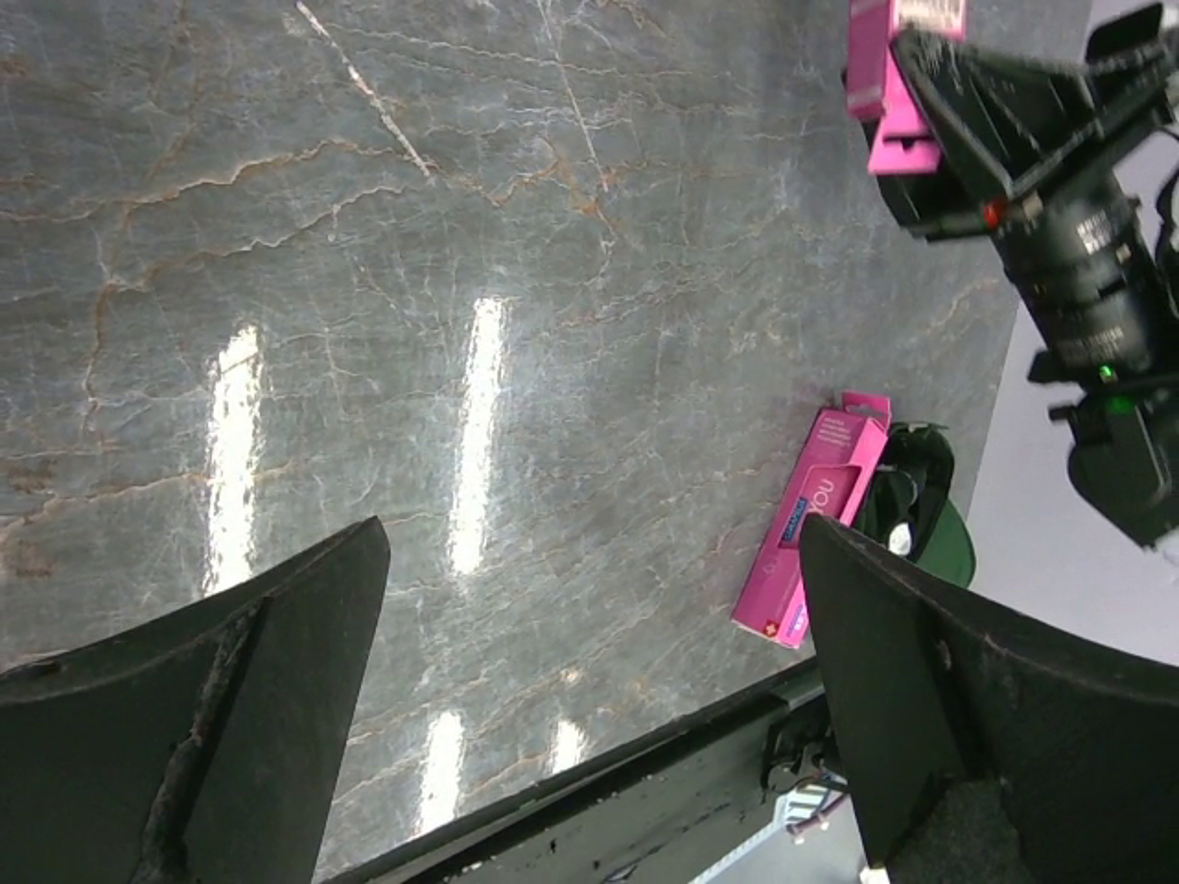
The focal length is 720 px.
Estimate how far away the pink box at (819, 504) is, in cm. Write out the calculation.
True size: about 18.1 cm
Edges: (763, 636), (867, 394)
Size in pixels = sqrt((867 - 763)^2 + (636 - 394)^2) = 263 px
Depth = focal length * true size / size in pixels = 720 * 18.1 / 263 = 49.6 cm
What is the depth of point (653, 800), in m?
0.469
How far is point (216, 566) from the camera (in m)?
0.243
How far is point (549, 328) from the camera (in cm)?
31.9
